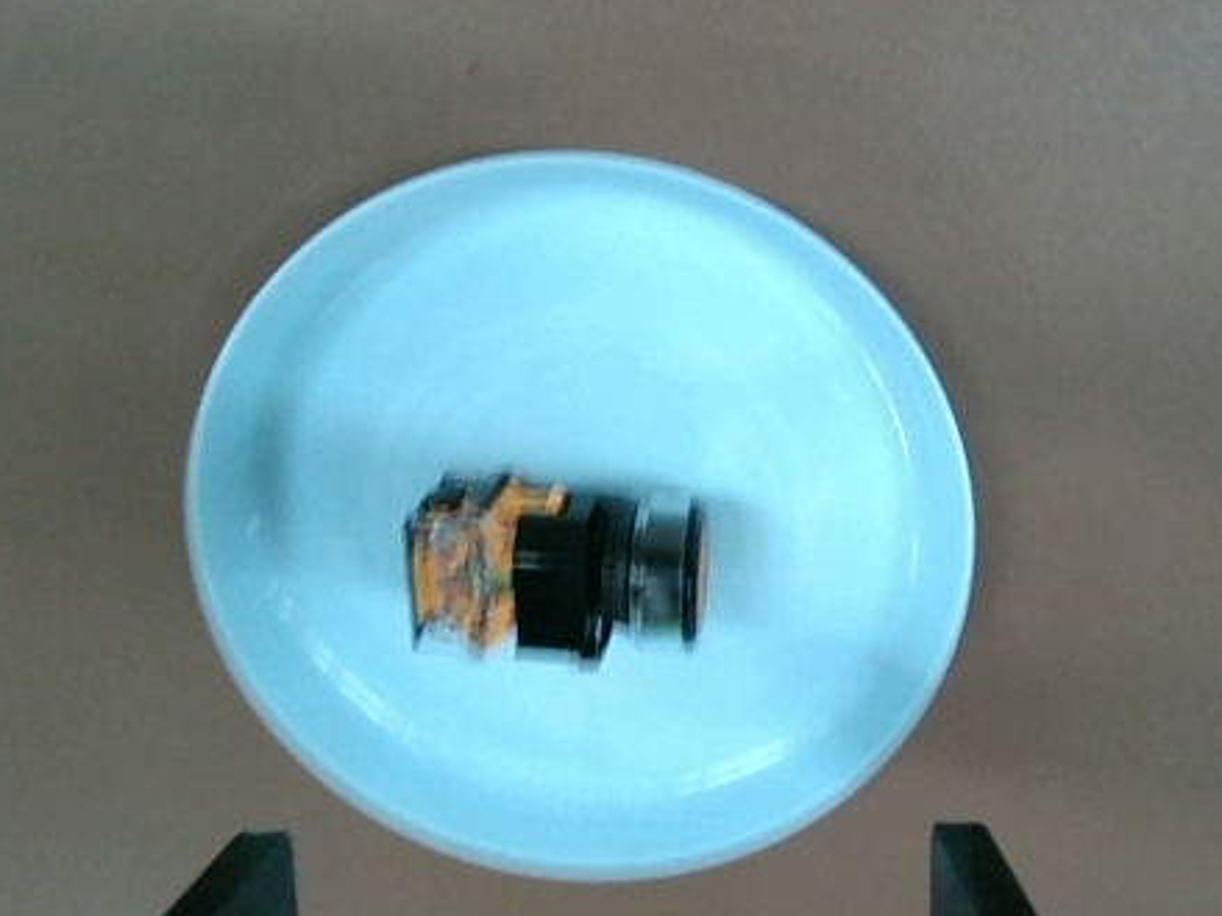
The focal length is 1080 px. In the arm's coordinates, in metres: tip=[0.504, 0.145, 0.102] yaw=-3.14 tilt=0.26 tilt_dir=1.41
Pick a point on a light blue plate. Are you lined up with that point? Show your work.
Light blue plate: pixel (572, 318)
Spot straight below the gripper: (657, 590)
Error right in the image ≈ -0.021 m
Error up in the image ≈ 0.055 m
Image right, in the arm's axes = (cos(yaw), sin(yaw)) = (cos(-3.14), sin(-3.14)) = (-1.000, -0.002)
Image up, in the arm's axes = (-sin(yaw), cos(yaw)) = (0.002, -1.000)
Move = error right × image right + error up × image up = -0.021 × (-1.000, -0.002) + 0.055 × (0.002, -1.000) = (0.021, -0.055) m
Target = tip + move = (0.504, 0.145) + (0.021, -0.055) = (0.525, 0.090) m
Distance to move = √(0.021² + (-0.055)²) = 0.059 m
Lined up (within 0.02 m)? 0.059 ≥ 0.02, so no
